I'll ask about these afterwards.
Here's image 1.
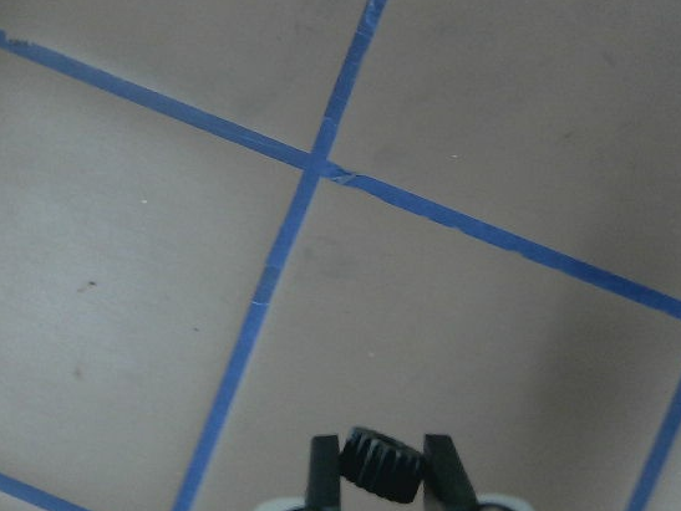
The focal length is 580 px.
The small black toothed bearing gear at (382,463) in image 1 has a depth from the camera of 5.8 inches.
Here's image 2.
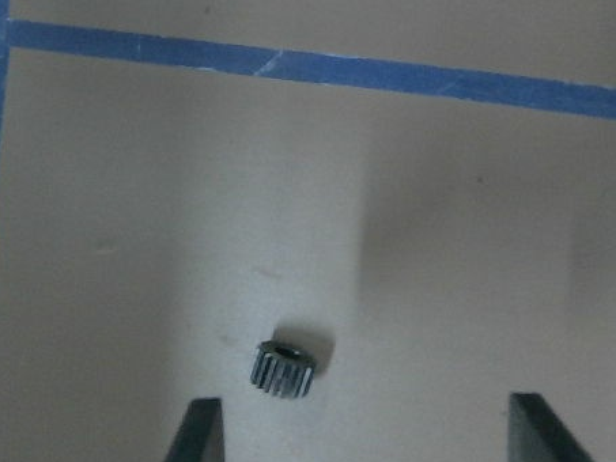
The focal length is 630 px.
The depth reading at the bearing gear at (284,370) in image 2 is 8.9 inches.
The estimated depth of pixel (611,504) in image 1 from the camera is 12.8 inches.
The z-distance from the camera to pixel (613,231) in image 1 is 12.7 inches.
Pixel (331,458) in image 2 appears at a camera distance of 9.1 inches.
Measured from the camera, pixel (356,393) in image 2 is 8.9 inches away.
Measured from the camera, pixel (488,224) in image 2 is 8.3 inches away.
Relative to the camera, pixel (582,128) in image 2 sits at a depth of 8.0 inches.
